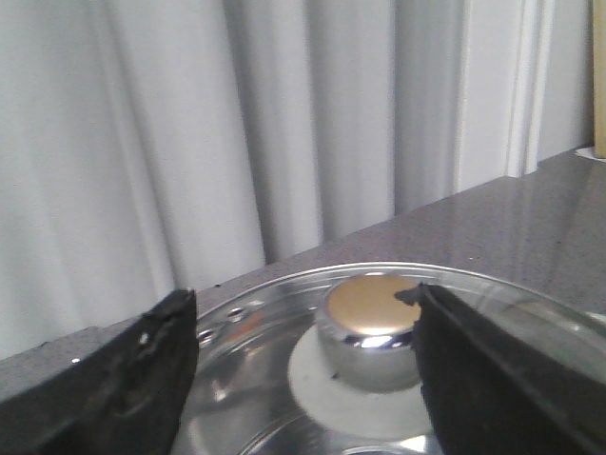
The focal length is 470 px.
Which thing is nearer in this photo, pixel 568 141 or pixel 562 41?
pixel 562 41

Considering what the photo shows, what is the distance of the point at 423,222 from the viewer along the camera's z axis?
0.694m

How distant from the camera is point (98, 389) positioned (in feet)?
0.226

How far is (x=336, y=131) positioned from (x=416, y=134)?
16.2cm

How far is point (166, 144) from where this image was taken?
50.2cm

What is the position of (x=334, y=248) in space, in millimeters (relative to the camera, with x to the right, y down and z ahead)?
(43, 29, 637)

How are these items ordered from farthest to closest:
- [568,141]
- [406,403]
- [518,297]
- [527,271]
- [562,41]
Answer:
1. [568,141]
2. [562,41]
3. [527,271]
4. [518,297]
5. [406,403]

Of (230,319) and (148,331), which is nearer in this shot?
(148,331)

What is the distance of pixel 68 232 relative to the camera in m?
0.469

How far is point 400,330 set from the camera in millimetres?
162

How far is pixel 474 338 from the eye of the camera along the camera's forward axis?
0.282 ft

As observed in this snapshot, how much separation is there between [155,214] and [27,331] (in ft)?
0.574

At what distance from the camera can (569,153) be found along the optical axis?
3.045ft

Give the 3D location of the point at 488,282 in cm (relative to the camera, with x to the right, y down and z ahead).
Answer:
(11.3, 3.3, 29.0)

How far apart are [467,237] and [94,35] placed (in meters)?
0.504

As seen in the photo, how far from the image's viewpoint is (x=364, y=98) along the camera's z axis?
1.997ft

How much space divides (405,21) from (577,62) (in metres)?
0.425

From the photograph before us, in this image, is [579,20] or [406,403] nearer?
[406,403]

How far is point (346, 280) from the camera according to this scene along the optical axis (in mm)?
194

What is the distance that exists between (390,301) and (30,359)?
429 mm

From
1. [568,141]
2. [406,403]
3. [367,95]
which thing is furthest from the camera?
[568,141]

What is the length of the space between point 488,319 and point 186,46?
448 mm

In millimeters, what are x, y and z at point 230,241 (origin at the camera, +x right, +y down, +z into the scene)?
(-88, 17, 573)
